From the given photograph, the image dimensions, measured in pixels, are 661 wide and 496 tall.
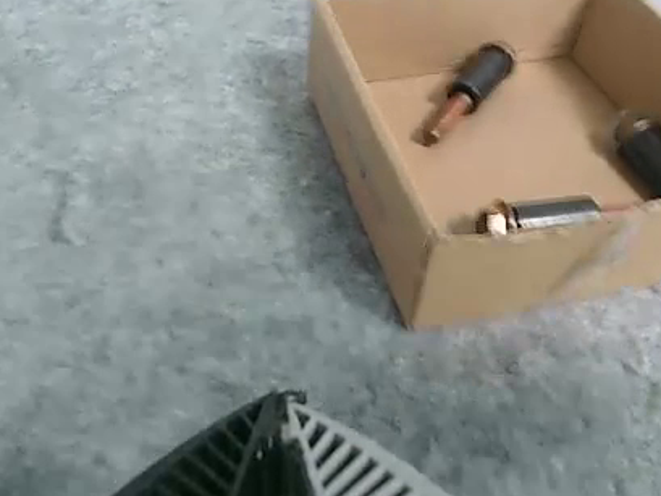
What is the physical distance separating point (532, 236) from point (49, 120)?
8.81 inches

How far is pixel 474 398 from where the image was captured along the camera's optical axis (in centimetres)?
24.7

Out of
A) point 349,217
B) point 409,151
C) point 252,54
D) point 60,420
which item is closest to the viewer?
point 60,420

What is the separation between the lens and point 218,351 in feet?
0.838

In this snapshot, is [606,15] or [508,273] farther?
[606,15]

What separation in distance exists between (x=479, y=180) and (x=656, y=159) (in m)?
0.074

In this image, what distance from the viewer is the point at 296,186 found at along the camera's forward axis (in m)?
0.315

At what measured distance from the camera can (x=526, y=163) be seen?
0.329m

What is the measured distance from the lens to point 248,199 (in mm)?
308

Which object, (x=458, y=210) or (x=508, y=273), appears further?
(x=458, y=210)

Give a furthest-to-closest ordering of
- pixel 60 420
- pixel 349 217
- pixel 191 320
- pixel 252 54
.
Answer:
pixel 252 54, pixel 349 217, pixel 191 320, pixel 60 420

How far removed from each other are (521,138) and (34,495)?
9.85 inches

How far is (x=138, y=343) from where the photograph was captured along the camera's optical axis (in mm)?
256

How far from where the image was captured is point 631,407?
248mm

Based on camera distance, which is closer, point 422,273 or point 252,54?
point 422,273

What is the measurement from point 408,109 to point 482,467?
0.182 metres

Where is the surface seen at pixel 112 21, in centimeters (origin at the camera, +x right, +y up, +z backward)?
(-11.5, 11.8, -39.3)

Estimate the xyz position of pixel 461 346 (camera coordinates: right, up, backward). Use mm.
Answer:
(47, -36, -262)

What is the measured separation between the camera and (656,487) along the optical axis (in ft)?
0.748

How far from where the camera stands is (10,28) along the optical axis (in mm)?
385

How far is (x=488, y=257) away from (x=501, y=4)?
16.4 centimetres

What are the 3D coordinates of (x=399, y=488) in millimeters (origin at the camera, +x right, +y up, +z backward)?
(10, -34, -102)

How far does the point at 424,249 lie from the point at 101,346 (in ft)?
0.386
